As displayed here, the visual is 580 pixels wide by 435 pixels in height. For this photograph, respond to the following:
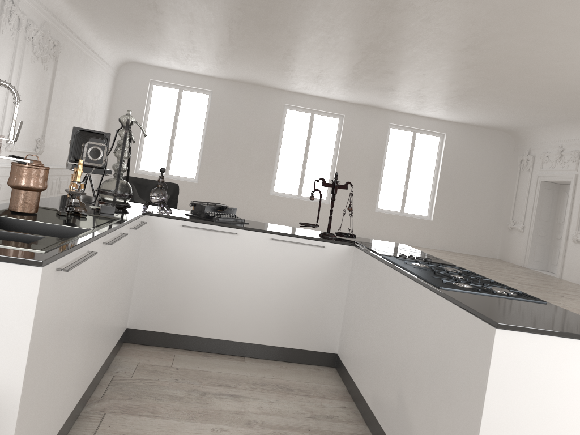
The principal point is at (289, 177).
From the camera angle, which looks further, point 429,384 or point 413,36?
point 413,36

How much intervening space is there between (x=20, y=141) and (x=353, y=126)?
8.95m

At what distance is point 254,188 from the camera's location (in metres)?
14.2

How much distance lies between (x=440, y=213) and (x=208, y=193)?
6837 millimetres

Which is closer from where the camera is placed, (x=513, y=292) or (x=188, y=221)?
(x=513, y=292)

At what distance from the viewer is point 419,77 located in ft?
34.0

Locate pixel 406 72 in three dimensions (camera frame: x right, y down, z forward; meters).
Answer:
(2.36, -2.11, 10.11)

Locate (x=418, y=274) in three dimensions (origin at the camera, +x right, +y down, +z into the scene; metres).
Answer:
(0.63, 0.48, 2.46)

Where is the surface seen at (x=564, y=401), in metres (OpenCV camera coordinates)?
(0.93, 0.76, 1.70)

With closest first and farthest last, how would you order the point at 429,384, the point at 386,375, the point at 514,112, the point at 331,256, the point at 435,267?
the point at 429,384
the point at 386,375
the point at 435,267
the point at 331,256
the point at 514,112

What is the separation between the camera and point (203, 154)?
46.0ft

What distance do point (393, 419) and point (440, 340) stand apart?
604 mm

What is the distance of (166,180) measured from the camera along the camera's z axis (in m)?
13.9

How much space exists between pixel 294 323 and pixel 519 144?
44.2ft

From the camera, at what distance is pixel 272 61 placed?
11014 mm

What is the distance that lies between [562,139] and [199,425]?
1319 cm

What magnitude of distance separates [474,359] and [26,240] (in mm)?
1713

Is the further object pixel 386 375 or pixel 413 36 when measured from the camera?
pixel 413 36

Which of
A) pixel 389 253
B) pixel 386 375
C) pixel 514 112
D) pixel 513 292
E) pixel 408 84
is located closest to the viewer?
pixel 513 292

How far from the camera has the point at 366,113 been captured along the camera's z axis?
1459 cm

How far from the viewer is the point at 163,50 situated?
1166 cm

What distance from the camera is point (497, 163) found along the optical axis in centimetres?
1511

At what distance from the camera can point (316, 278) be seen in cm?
350
